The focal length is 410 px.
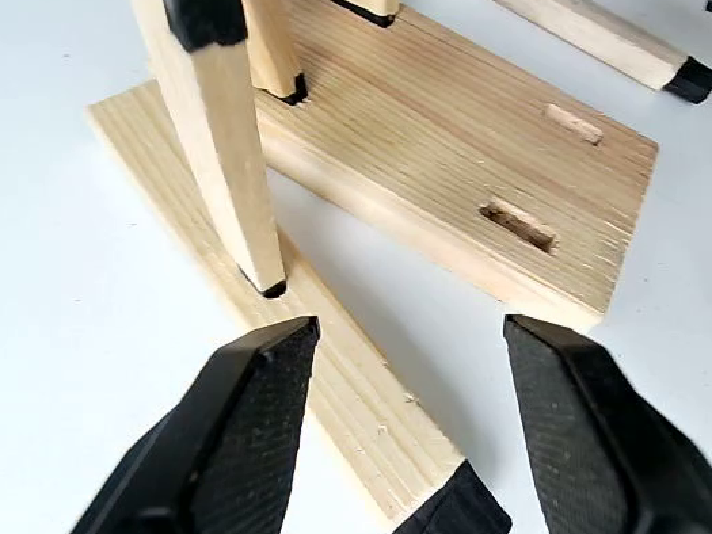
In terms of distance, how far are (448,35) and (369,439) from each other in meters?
0.23

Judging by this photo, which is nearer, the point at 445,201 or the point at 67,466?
the point at 67,466

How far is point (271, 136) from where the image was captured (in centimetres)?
20.3

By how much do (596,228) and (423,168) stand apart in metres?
0.09

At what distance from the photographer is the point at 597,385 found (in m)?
0.06

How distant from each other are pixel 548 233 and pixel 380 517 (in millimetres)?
143

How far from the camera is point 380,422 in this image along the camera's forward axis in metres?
0.14

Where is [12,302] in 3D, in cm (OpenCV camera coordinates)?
(-13.1, 1.4, 17.2)

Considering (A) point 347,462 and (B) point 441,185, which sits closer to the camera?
(A) point 347,462

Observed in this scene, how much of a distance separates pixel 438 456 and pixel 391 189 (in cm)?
11.6

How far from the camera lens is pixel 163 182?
187 millimetres

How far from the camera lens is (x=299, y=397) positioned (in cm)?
8.9

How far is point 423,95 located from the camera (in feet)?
0.74

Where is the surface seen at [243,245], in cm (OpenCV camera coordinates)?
(-3.8, -0.7, 14.5)

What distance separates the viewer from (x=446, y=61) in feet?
0.79

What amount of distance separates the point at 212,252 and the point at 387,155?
9.1cm

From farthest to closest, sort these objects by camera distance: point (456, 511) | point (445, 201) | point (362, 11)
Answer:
point (362, 11), point (445, 201), point (456, 511)

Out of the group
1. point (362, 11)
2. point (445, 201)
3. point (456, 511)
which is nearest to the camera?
point (456, 511)

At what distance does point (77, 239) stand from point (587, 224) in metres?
0.23

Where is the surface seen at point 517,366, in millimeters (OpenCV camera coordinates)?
(36, 22, 88)

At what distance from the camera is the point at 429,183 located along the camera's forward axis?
195mm

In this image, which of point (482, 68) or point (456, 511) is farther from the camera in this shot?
point (482, 68)

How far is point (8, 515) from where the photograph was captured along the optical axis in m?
0.14
